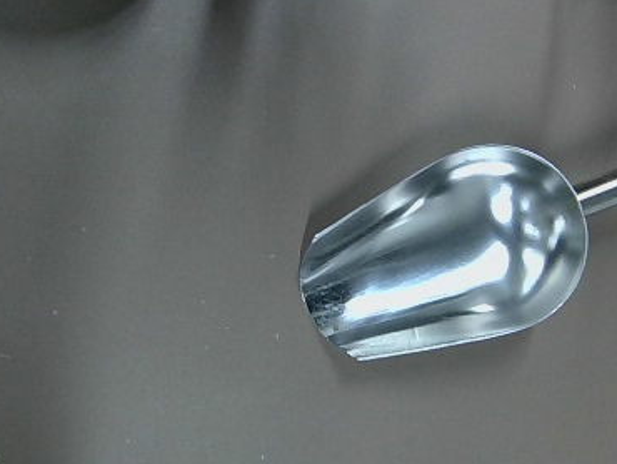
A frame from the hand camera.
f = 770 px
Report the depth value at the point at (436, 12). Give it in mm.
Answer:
About 436 mm.
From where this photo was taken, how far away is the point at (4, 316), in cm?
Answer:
About 39 cm.
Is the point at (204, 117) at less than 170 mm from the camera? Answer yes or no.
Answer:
No.
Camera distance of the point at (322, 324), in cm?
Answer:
About 41 cm.
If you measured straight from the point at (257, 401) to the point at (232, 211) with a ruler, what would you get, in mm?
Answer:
About 101 mm.
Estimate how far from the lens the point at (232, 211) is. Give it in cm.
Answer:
About 41 cm.
